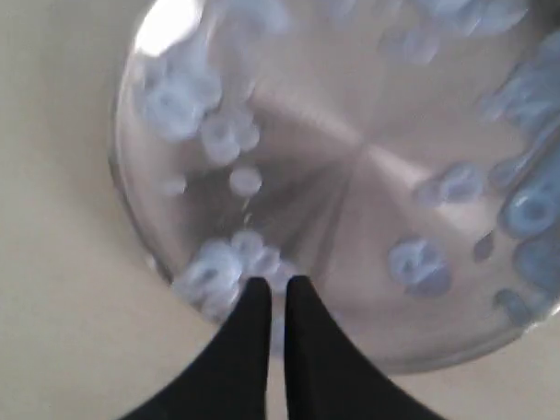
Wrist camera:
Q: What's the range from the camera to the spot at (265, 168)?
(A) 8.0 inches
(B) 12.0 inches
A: A
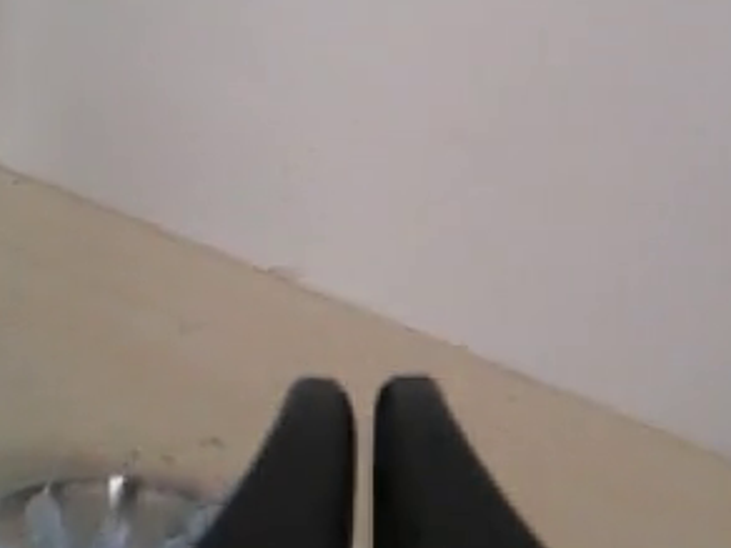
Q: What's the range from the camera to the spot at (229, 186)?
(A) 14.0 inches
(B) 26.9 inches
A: B
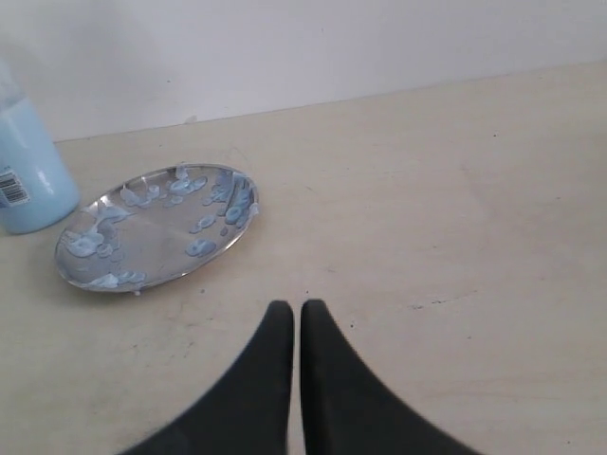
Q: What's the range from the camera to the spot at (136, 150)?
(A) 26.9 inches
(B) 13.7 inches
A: A
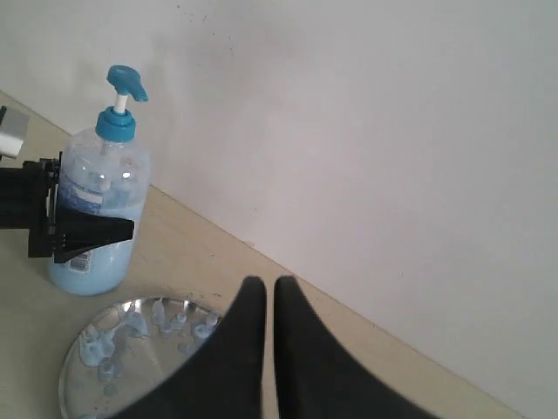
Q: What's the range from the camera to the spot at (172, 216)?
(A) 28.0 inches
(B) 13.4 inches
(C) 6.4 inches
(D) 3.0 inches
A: A
